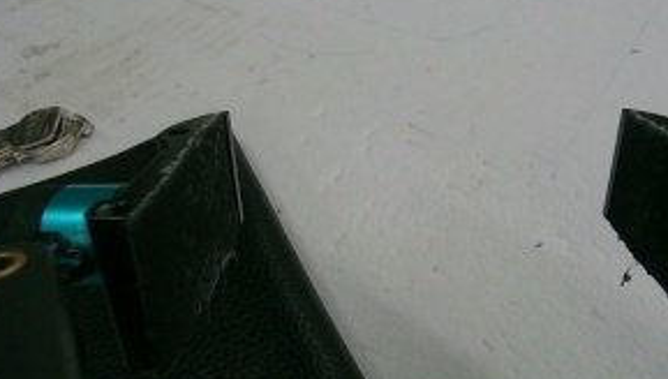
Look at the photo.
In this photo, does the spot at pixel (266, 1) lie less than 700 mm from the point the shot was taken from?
yes
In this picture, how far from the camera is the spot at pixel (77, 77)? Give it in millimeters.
284 mm
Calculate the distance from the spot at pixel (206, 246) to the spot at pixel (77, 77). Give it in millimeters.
231 mm
